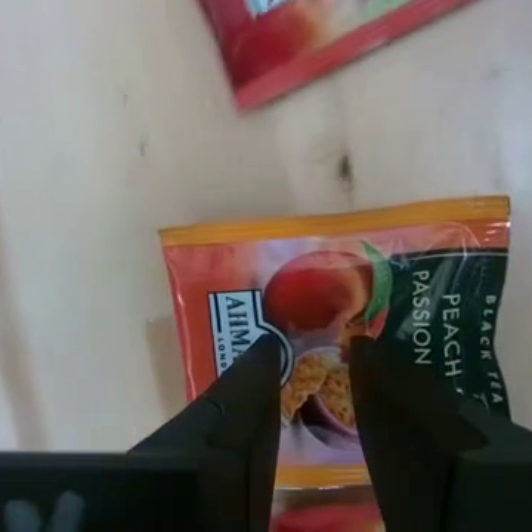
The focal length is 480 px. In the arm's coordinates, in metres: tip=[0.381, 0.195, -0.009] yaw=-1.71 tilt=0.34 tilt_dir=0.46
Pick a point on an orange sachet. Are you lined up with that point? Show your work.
Orange sachet: pixel (342, 333)
Going straight down, the gripper lands at: (315, 351)
Gap right in the picture ≈ 0.005 m
Gap up in the picture ≈ 0.005 m
Picture right, in the arm's axes = (cos(yaw), sin(yaw)) = (cos(-1.71), sin(-1.71)) = (-0.139, -0.990)
Picture up, in the arm's axes = (-sin(yaw), cos(yaw)) = (0.990, -0.139)
Move = gap right × picture right + gap up × picture up = 0.005 × (-0.139, -0.990) + 0.005 × (0.990, -0.139) = (0.004, -0.006) m
Goal = tip + move = (0.381, 0.195) + (0.004, -0.006) = (0.385, 0.189) m
Length of the move = √(0.004² + (-0.006)²) = 0.007 m
Lined up (within 0.02 m)? 0.007 < 0.02, so yes
